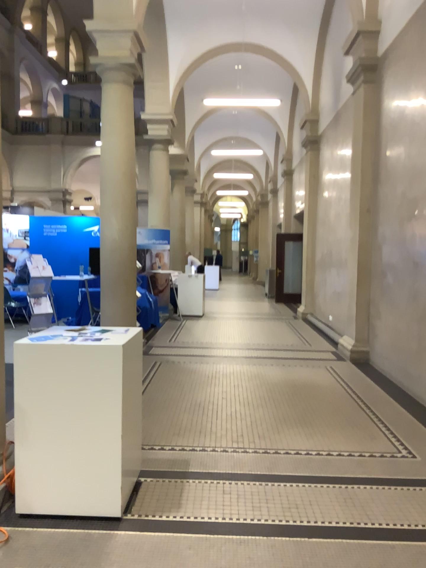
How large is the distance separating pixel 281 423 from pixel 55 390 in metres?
2.22

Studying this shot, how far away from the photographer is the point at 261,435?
3.88 meters

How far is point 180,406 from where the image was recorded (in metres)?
4.53

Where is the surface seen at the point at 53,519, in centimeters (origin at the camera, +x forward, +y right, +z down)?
(260, -88, 133)

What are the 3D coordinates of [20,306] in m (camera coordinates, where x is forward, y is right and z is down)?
(3.09, -1.26, 0.19)

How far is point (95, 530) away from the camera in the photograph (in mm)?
2498

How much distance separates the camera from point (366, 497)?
2928 mm

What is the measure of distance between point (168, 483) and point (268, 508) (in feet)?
2.18

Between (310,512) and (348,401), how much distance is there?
2143 mm

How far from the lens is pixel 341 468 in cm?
331

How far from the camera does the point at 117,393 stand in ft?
8.49

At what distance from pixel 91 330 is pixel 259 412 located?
7.01 feet

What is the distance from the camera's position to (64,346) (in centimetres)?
257

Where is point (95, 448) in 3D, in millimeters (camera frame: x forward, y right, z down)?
(2605, -646, 943)

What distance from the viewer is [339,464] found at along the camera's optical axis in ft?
11.1

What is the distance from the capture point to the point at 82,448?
8.55 feet
